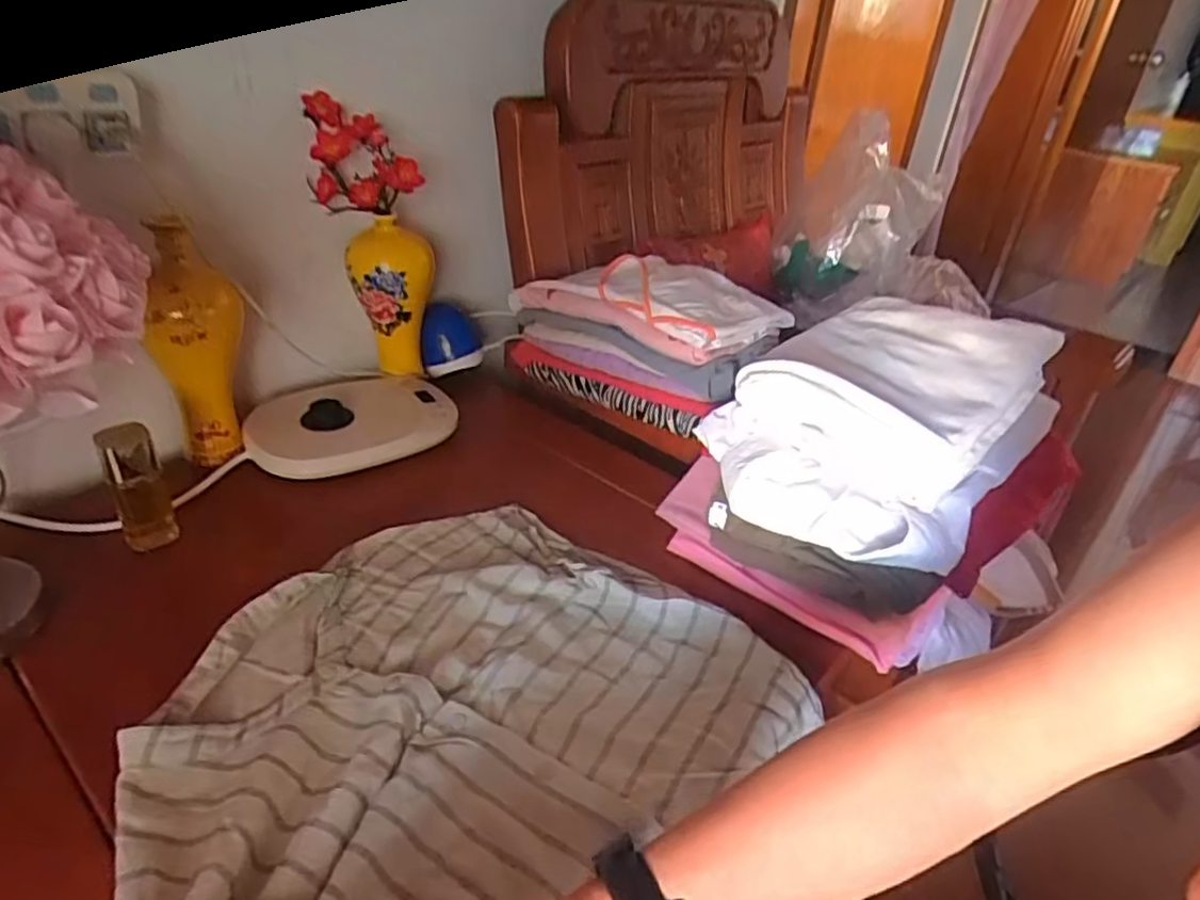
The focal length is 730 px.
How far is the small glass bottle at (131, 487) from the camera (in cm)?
64.0
